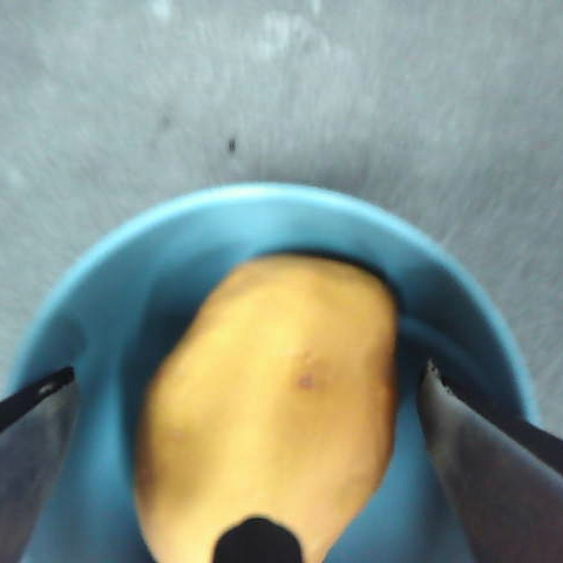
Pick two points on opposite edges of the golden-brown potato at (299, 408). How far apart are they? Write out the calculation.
Physical size ~ 6.1 cm
Opposite edges: (143, 408), (395, 408)
Size in the image = 395 - 143 = 252 px
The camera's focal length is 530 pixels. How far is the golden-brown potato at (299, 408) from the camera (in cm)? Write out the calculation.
Depth = focal length * physical size / size in the image = 530 * 6.1 / 252 = 12.8 cm
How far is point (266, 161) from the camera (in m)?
0.18
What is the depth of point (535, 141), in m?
0.18
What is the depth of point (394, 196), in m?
0.18
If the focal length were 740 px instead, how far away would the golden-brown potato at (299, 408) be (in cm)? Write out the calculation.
Depth = focal length * physical size / size in the image = 740 * 6.1 / 252 = 17.9 cm
